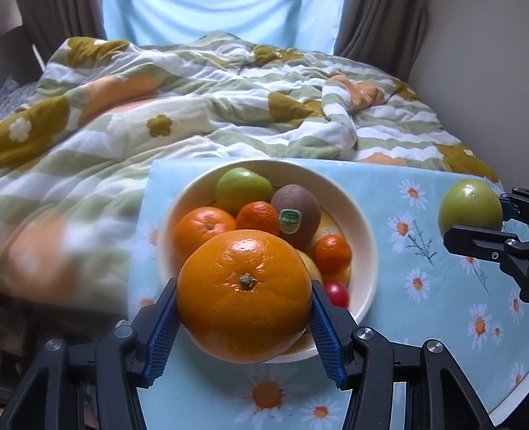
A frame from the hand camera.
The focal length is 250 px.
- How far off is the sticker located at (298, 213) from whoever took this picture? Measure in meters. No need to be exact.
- roughly 0.21 m
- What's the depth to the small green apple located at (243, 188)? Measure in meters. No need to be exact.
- roughly 0.22 m
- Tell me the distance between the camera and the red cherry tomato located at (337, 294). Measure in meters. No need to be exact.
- roughly 0.19 m
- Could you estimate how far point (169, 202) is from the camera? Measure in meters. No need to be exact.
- roughly 0.26 m
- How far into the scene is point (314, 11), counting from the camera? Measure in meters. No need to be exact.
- roughly 1.06 m
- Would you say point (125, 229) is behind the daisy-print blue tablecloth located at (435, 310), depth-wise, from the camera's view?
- yes
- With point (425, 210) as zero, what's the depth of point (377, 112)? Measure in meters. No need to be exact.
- roughly 0.49 m
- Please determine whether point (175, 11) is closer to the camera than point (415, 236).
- no
